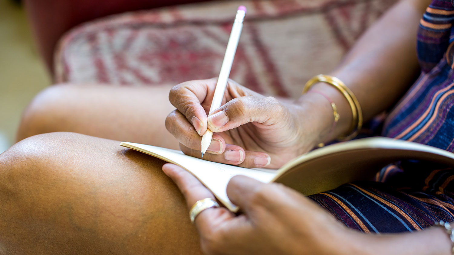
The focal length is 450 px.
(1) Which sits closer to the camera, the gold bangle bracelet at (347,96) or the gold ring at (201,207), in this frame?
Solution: gold ring
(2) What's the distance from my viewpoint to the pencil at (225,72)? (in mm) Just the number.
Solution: 374
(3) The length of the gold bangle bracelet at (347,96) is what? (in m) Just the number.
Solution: 0.07
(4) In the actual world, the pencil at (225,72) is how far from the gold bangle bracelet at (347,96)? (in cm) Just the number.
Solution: 15
